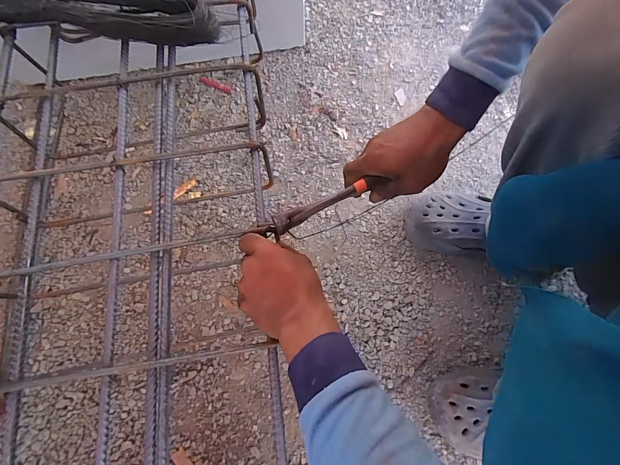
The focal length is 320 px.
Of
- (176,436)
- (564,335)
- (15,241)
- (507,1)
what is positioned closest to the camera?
(564,335)

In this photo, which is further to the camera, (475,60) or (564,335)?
(475,60)

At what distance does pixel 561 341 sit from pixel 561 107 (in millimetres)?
144

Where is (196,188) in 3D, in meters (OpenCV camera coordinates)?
(-0.210, -0.082, 0.596)

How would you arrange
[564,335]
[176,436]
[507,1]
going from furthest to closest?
[176,436] > [507,1] > [564,335]

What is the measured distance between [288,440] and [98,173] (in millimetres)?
574

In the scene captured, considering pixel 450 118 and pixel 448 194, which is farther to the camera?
pixel 448 194

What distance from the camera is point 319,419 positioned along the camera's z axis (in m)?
0.22

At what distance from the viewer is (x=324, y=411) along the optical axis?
0.22 meters

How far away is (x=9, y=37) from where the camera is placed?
449mm

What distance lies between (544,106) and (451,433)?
0.40 m

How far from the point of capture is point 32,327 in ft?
1.72

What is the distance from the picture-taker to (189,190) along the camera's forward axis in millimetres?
593

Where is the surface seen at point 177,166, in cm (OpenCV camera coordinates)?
(-25.2, -12.7, 61.5)

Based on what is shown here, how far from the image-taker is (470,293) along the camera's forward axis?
0.52 m

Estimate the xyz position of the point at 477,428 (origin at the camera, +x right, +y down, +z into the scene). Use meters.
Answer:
(0.217, 0.253, 0.416)

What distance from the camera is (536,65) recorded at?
0.22 metres

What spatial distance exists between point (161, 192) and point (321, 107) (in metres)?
0.35

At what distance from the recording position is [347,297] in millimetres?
522

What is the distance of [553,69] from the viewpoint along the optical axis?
20.3 cm

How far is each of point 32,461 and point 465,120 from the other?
2.360 ft

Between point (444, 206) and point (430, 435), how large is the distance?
34.1cm

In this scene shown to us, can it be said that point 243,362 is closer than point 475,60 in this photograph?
No
